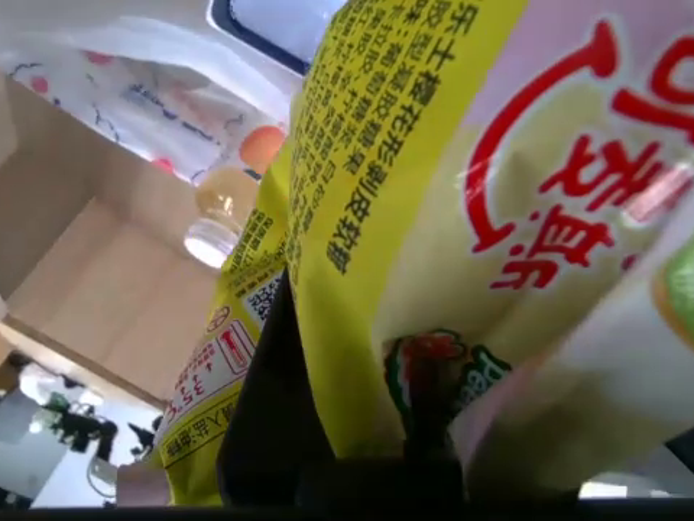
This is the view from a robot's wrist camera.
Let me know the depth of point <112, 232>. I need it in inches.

32.1 in

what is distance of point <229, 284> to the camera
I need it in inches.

4.5 in

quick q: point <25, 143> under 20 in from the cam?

no

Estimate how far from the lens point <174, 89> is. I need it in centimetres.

45.0 cm

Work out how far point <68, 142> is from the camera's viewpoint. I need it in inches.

26.5 in

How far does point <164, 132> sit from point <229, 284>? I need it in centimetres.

37.0 cm

